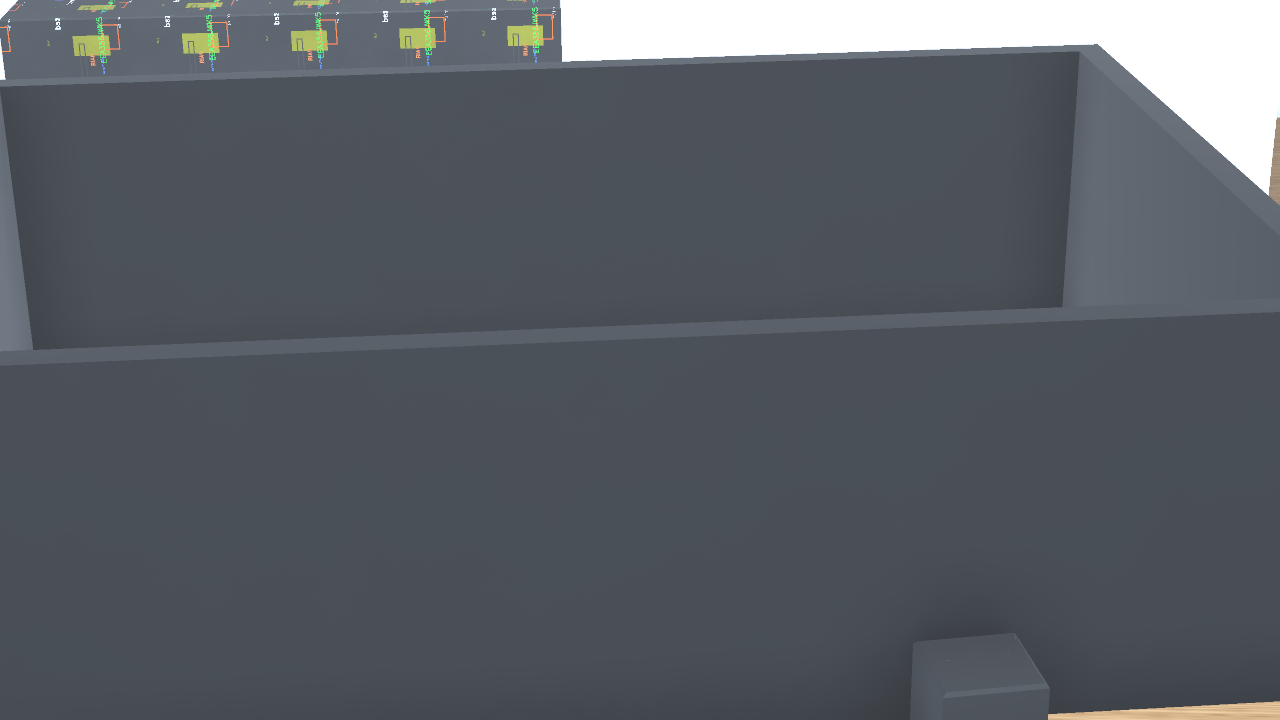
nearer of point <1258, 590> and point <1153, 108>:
Point <1258, 590>
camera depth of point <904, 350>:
80cm
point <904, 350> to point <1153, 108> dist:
33cm
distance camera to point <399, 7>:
119cm
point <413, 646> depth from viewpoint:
84cm
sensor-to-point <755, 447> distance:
81cm
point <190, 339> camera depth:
119cm
